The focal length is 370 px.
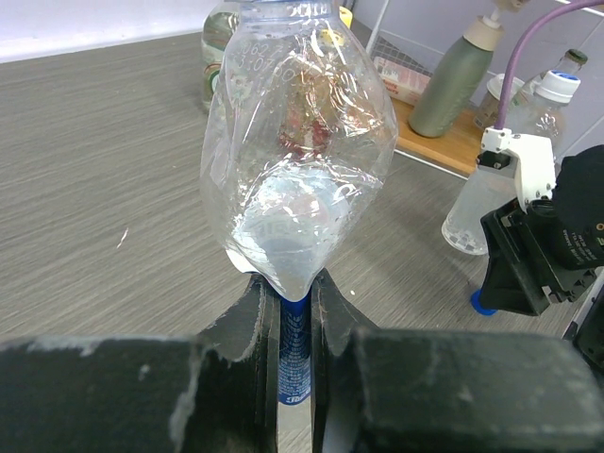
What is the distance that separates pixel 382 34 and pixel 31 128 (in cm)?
71.2

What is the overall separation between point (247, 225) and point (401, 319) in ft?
1.058

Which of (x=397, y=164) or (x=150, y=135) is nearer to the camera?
(x=150, y=135)

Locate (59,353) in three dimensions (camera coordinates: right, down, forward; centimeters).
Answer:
(-2.2, 1.1, 3.3)

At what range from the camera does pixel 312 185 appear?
100 millimetres

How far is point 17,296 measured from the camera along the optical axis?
30.9cm

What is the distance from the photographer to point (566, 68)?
0.488m

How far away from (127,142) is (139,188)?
3.00 inches

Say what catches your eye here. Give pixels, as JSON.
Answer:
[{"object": "clear crumpled bottle", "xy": [296, 142]}]

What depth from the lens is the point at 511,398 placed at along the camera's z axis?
3.1cm

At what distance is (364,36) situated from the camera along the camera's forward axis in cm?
80.0

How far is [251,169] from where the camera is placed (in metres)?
0.098

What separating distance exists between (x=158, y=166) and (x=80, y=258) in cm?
14.0

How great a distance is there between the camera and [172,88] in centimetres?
52.6

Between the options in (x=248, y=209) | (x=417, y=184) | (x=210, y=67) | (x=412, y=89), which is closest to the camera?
(x=248, y=209)

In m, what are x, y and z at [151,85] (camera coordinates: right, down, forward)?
(-0.214, -0.202, 0.519)

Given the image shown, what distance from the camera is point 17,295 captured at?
31.0 cm

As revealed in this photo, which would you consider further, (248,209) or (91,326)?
(91,326)
